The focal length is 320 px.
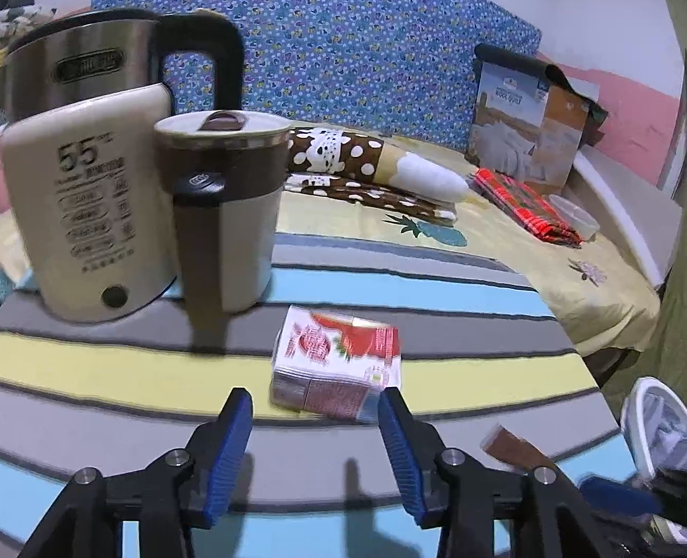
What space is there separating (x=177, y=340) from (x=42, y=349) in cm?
11.3

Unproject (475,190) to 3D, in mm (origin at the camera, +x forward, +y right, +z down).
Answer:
(943, 418, -285)

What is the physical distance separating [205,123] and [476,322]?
0.266 meters

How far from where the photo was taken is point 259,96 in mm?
1039

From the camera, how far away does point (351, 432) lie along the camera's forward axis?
171 millimetres

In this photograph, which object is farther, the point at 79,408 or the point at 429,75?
the point at 429,75

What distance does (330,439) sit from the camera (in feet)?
0.540

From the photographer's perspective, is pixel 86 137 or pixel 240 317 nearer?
pixel 86 137

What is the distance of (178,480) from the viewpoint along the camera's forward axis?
0.206ft

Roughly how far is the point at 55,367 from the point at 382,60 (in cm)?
132.3

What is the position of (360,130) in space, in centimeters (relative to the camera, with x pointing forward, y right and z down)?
(118.7, 7.3, -59.0)

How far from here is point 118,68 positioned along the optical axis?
111mm

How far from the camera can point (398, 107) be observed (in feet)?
3.858

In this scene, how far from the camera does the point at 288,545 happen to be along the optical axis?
0.366 feet

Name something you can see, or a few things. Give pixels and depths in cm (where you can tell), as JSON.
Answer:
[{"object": "wrapper", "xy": [516, 450], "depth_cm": 17.7}, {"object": "cream kettle", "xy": [85, 217], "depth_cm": 12.4}, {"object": "quilt box", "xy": [526, 117], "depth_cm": 94.7}, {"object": "spotted blanket", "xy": [364, 164], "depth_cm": 58.6}, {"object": "red cloth", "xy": [521, 205], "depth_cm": 79.8}, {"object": "white bin", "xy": [662, 437]}]

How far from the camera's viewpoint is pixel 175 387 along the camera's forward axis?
0.168 meters

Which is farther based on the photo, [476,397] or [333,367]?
[476,397]

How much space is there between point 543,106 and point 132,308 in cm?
124.9
